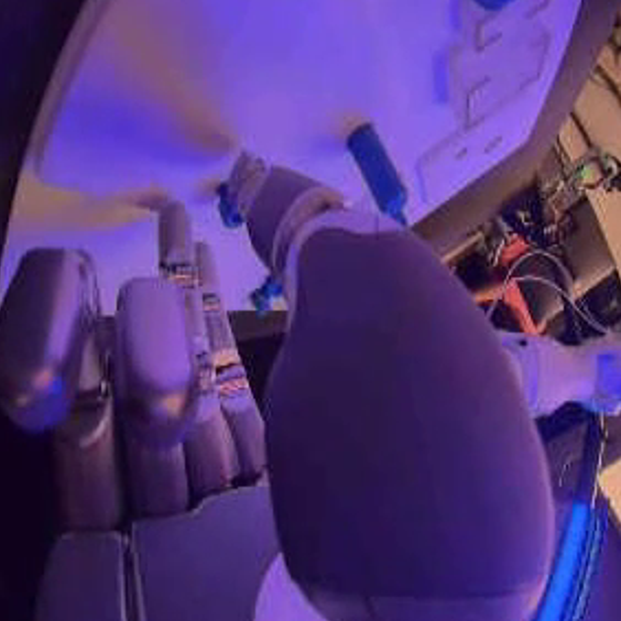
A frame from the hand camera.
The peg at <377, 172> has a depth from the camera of 5 inches.
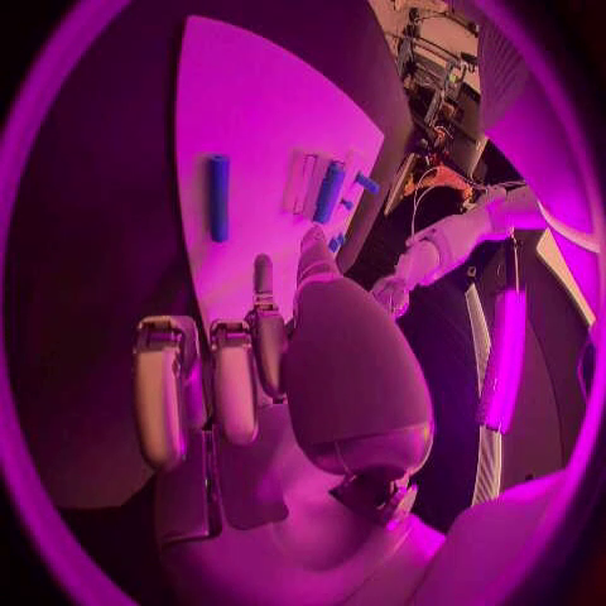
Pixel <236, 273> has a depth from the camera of 7 inches.
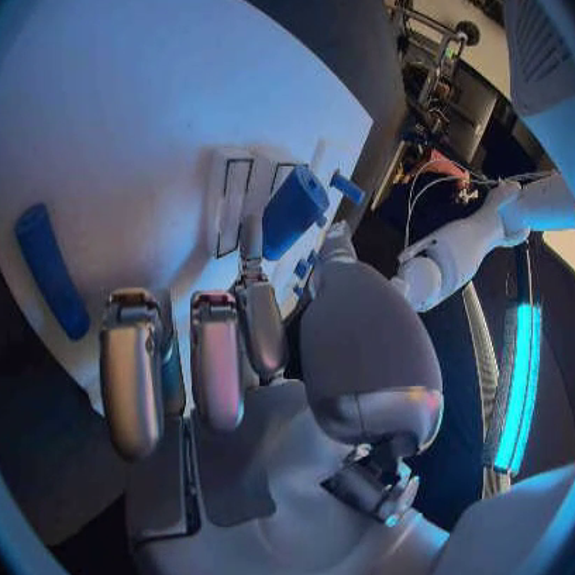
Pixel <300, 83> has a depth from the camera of 4 inches.
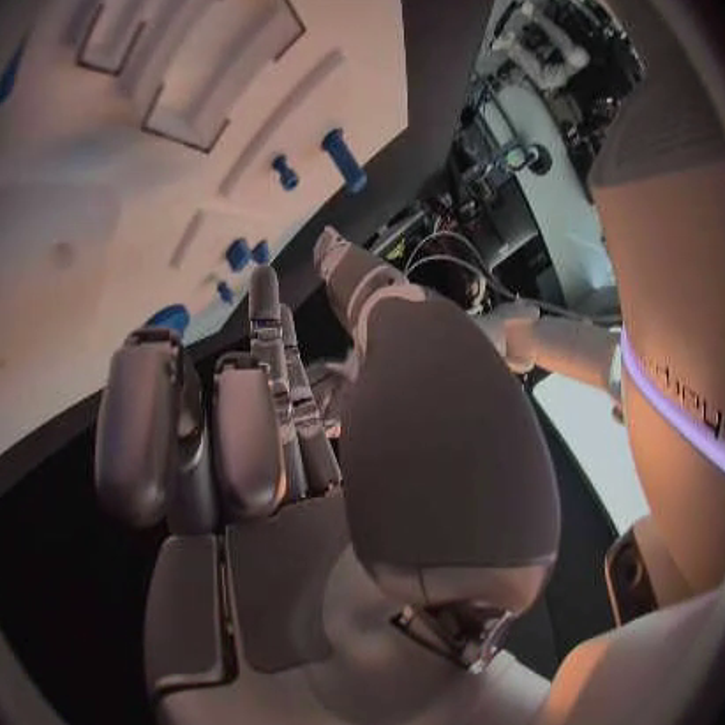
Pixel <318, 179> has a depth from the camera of 8 inches.
